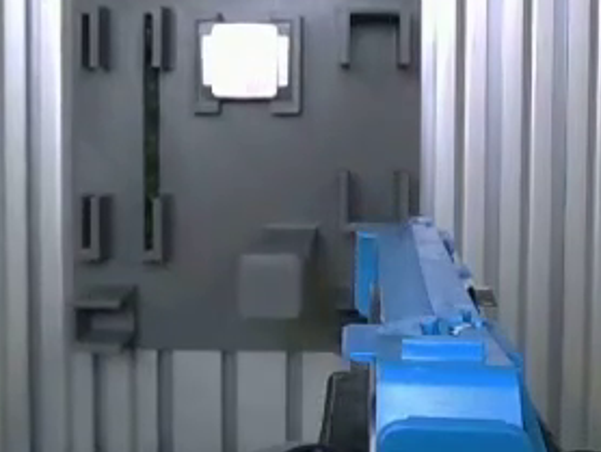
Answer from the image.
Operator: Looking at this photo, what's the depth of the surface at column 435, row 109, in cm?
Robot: roughly 50.5 centimeters
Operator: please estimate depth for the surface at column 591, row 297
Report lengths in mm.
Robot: roughly 511 millimeters
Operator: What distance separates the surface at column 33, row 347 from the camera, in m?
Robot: roughly 0.534 meters
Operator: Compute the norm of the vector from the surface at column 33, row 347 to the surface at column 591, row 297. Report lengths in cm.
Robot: roughly 33.7 centimeters
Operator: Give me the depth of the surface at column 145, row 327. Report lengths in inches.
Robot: roughly 20.5 inches
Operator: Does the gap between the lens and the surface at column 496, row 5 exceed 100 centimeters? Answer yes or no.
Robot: no
